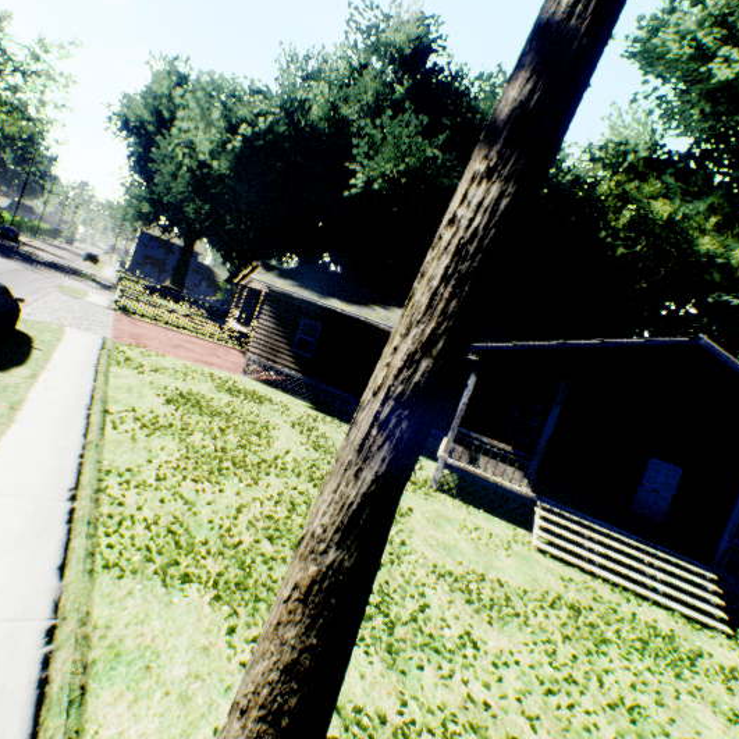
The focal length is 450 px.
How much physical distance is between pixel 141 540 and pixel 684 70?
29.8m

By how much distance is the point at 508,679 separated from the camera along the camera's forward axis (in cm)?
624

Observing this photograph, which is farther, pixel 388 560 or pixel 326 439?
pixel 326 439

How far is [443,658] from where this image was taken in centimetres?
612

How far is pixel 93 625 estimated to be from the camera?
14.5 ft

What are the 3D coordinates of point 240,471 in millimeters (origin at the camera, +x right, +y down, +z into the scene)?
(-2825, 2178, 9615)

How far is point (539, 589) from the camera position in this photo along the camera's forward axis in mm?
9609

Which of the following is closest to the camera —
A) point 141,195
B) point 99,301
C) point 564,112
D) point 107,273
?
point 564,112

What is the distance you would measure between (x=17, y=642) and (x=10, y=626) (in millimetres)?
199

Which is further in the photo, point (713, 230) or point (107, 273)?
point (107, 273)

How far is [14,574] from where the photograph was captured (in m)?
4.49

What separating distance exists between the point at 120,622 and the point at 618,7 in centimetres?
644

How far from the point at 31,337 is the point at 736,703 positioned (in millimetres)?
18614

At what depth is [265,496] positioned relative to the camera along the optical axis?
29.0 ft

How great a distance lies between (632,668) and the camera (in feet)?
25.8

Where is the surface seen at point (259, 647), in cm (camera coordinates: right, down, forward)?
(-70, 175, 286)

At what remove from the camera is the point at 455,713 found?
519cm

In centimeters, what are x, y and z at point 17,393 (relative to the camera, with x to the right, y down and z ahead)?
(-724, 47, 881)

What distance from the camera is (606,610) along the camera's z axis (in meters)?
9.81

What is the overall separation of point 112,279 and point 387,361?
58.0 m

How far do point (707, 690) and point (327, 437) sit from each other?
10632 millimetres

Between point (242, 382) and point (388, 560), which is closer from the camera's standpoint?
point (388, 560)

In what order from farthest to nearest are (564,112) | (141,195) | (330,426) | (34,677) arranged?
(141,195) > (330,426) > (34,677) > (564,112)
